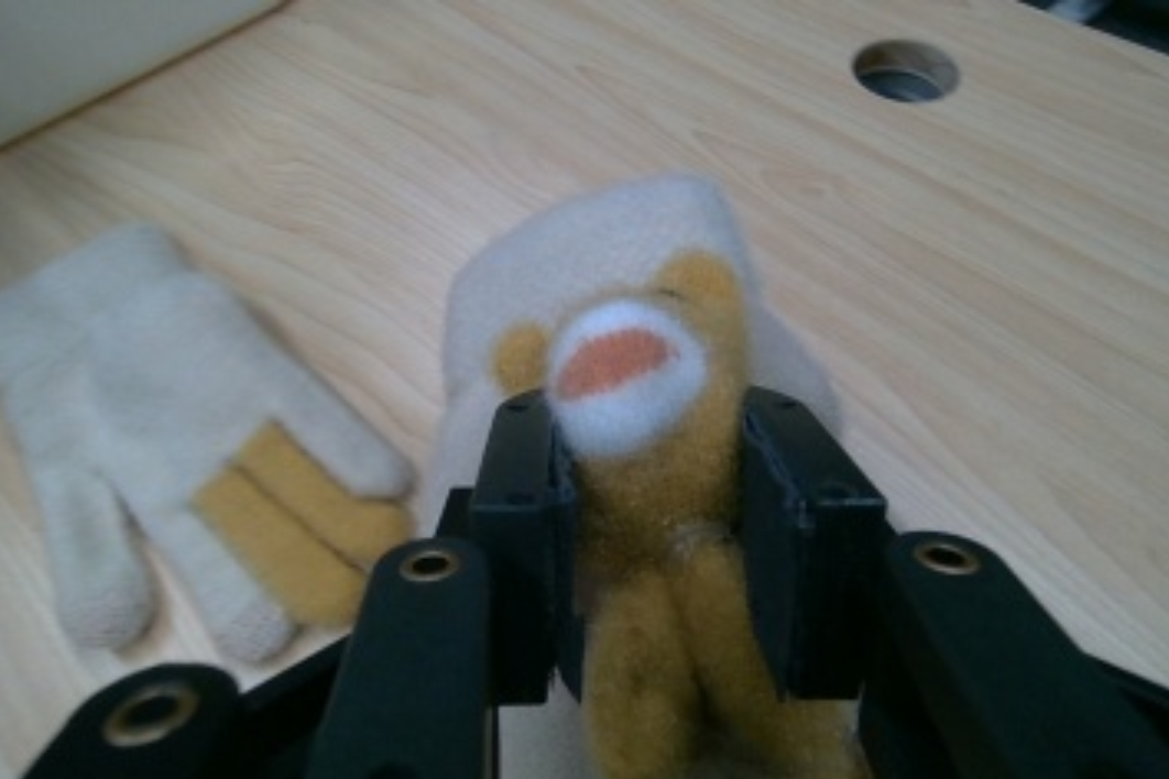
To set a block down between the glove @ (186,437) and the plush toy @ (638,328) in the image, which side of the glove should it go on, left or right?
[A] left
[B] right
[B] right
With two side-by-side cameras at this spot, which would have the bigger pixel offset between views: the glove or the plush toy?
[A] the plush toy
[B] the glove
[A] the plush toy
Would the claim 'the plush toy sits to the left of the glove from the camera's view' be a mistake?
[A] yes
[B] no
[A] yes
